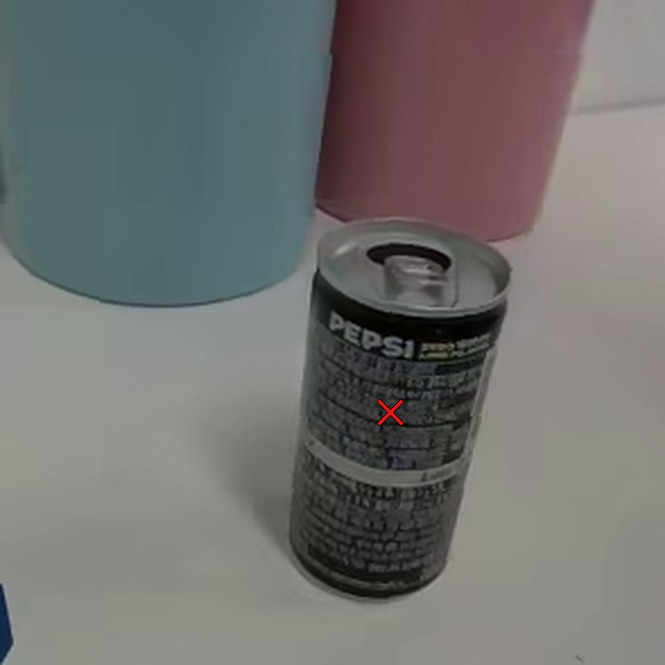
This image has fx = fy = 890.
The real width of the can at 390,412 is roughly 0.05 m.
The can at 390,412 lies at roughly 0.23 m from the camera.
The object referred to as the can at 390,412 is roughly 0.11 m long.
